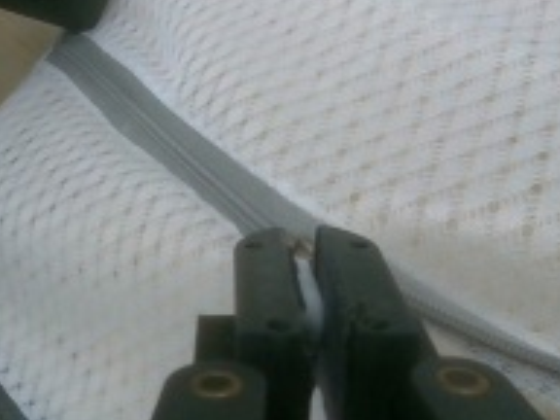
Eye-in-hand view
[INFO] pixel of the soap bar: not in frame
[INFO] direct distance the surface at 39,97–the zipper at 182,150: 5.7cm
